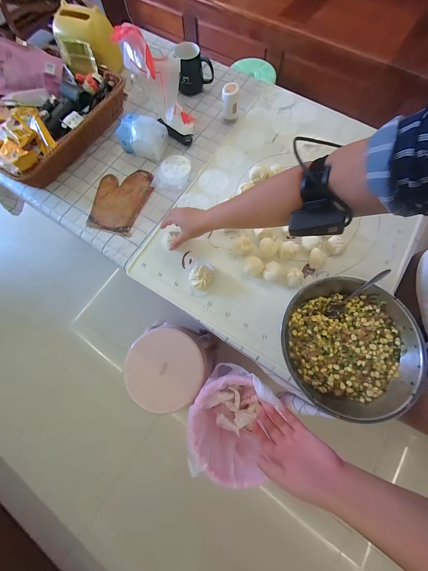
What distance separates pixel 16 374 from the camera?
108.3 centimetres

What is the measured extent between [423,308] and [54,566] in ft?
4.886

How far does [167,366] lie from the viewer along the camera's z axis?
0.655 metres

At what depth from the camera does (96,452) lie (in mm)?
1048

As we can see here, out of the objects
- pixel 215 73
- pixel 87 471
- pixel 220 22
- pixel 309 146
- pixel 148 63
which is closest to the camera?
pixel 148 63

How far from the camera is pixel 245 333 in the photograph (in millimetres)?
467

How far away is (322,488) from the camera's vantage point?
257mm

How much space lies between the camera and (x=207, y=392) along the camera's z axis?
60.4 cm

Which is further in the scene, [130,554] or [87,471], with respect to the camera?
[87,471]

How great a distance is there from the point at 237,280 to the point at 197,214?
0.605ft

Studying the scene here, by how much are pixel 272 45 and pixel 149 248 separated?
1300 mm

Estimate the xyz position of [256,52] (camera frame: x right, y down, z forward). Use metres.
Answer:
(0.231, -1.258, 1.079)

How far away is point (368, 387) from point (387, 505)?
205 mm

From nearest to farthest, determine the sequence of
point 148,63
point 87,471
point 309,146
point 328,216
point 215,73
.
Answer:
1. point 328,216
2. point 148,63
3. point 309,146
4. point 215,73
5. point 87,471

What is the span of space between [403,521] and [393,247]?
0.517 metres

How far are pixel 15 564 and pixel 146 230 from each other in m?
1.214

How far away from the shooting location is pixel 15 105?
1.921 ft

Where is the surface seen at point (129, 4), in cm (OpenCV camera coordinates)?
(-52.4, -173.8, 124.1)

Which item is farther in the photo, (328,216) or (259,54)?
(259,54)

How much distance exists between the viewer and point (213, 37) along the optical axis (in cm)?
112.6

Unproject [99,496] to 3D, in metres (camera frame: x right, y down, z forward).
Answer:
(-0.514, 0.950, 0.902)

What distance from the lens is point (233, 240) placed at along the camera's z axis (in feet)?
1.744

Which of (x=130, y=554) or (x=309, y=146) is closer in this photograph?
(x=309, y=146)
